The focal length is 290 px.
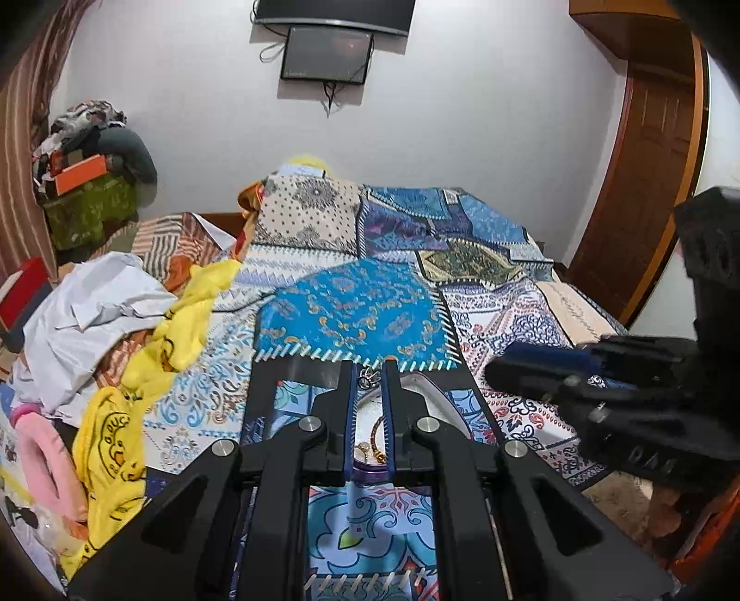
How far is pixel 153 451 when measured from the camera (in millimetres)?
183

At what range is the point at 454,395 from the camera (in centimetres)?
25.6

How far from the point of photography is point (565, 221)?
1.796 m

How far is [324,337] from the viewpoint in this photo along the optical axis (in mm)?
275

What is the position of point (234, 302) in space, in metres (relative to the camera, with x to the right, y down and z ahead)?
(-0.198, 0.006, 0.380)

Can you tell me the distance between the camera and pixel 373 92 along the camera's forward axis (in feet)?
3.720

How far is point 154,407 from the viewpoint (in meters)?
0.199

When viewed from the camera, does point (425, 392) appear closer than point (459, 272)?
Yes

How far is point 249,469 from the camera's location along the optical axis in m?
0.062

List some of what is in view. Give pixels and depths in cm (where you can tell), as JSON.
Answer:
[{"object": "patchwork bedspread", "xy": [360, 309], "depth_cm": 33.4}, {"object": "wooden door", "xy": [647, 185]}, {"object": "screen", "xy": [326, 53]}]

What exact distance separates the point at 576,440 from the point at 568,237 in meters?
2.344

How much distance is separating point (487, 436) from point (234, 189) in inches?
60.71

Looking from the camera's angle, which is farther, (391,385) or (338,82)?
(338,82)

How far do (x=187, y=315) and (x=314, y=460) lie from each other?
36.3 centimetres

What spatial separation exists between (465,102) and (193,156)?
58.09 inches

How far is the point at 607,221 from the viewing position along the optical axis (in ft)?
4.970

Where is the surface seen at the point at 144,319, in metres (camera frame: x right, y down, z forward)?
(-0.462, 0.043, 0.443)

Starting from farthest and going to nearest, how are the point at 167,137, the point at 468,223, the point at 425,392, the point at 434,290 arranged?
the point at 167,137 > the point at 468,223 > the point at 434,290 > the point at 425,392
